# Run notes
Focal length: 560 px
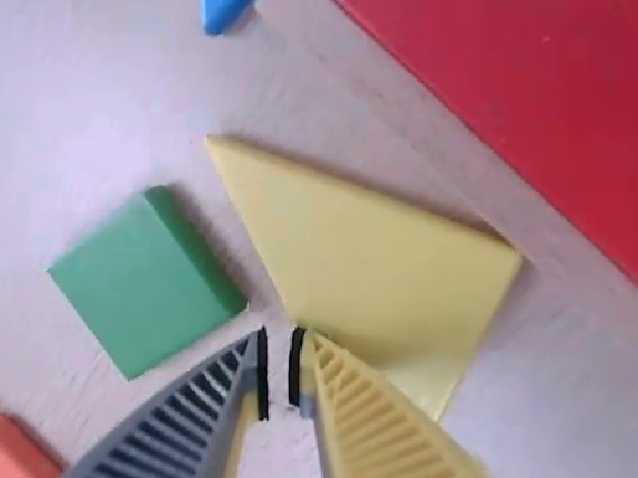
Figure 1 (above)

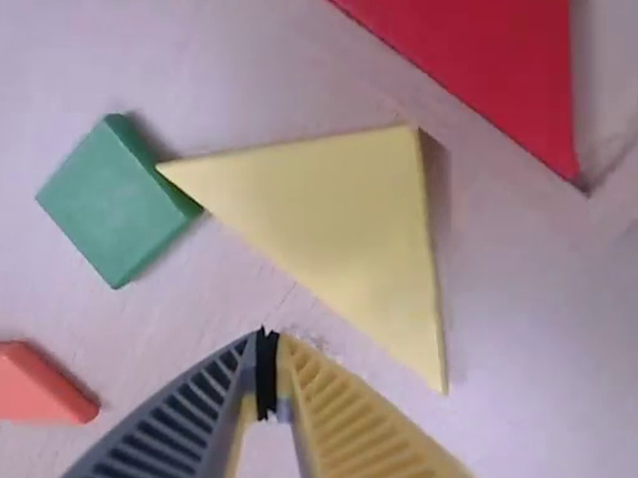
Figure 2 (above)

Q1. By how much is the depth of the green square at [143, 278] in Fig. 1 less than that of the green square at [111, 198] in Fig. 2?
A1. 2.8 cm

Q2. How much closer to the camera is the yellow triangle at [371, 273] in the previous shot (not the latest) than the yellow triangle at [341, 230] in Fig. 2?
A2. 2.6 cm

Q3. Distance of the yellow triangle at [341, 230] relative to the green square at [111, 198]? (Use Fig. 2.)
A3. 6.5 cm

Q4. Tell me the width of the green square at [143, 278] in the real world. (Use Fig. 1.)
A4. 3.6 cm

